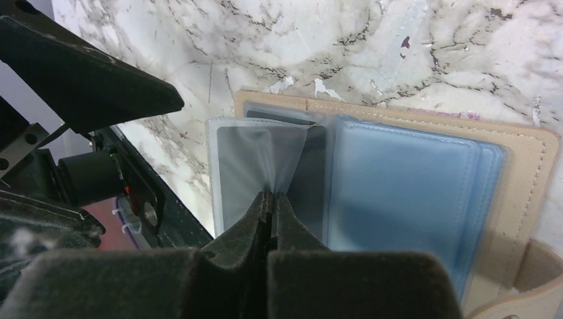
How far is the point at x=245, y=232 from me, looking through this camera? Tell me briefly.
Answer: It's 8.9 cm away.
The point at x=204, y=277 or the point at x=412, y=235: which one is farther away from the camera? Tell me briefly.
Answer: The point at x=412, y=235, it's more distant.
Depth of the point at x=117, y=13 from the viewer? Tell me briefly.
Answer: 28.9 cm.
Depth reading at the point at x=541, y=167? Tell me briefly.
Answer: It's about 9.7 cm away.
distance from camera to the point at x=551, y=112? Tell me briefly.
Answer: The camera is 9.3 cm from the point at x=551, y=112.
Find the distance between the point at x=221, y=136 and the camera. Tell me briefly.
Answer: It's roughly 14.1 cm from the lens.
